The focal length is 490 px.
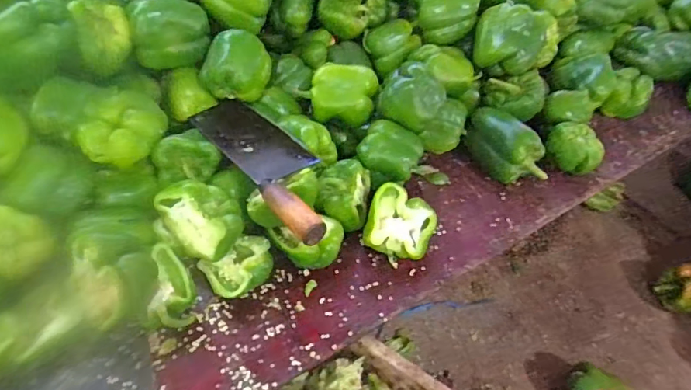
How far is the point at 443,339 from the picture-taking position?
3.052 ft

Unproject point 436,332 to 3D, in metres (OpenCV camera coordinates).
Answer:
(0.173, 0.261, 0.939)

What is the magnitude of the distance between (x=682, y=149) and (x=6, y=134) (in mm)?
1583

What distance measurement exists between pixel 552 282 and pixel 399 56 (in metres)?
0.611

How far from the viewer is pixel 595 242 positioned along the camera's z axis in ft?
3.733

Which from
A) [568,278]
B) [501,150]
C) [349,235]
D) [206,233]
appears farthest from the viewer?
[568,278]

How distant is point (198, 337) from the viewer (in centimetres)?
56.9

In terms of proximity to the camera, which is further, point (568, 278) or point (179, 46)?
point (568, 278)

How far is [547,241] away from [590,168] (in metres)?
0.372

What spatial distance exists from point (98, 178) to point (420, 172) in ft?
1.530

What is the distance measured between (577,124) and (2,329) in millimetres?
833

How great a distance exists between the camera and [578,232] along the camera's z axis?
116.0 centimetres

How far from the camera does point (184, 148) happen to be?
0.642m

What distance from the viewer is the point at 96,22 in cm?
62.2

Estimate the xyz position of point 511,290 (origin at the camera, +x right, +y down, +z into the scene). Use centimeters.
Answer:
(34.5, 20.0, 103.3)

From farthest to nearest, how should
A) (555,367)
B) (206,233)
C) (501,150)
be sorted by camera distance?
(555,367) → (501,150) → (206,233)

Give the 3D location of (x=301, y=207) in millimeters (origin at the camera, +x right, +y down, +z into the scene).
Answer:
(-48, 14, 534)

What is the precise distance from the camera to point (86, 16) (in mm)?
611

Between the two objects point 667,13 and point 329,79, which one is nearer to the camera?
point 329,79

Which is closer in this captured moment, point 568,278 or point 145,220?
point 145,220

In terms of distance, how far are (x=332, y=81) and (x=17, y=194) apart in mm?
413

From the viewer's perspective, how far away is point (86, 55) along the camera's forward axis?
630mm

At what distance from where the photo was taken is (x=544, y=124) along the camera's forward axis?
0.837 meters
